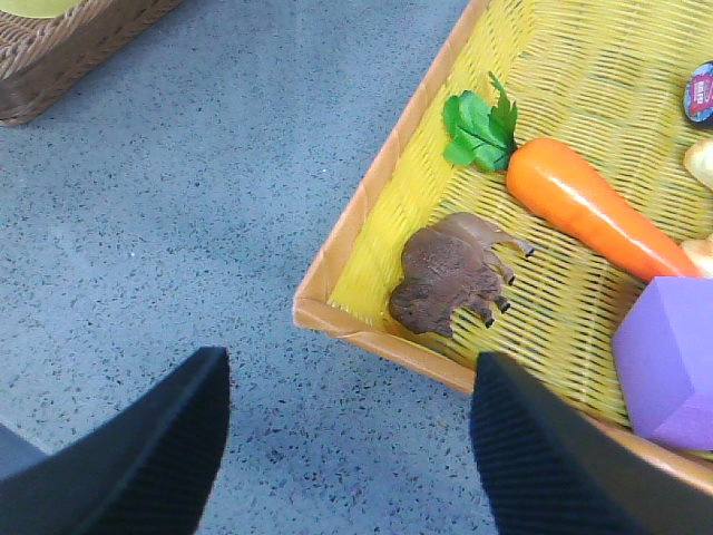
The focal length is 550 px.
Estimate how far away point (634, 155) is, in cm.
38.9
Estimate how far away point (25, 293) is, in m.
0.308
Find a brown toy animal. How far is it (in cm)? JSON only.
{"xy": [449, 261], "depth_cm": 28.3}
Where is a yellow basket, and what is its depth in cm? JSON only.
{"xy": [595, 73], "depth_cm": 43.3}
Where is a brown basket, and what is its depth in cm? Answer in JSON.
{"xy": [46, 52], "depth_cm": 36.2}
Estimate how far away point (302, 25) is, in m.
0.446
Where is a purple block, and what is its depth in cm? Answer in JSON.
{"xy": [662, 342], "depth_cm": 24.0}
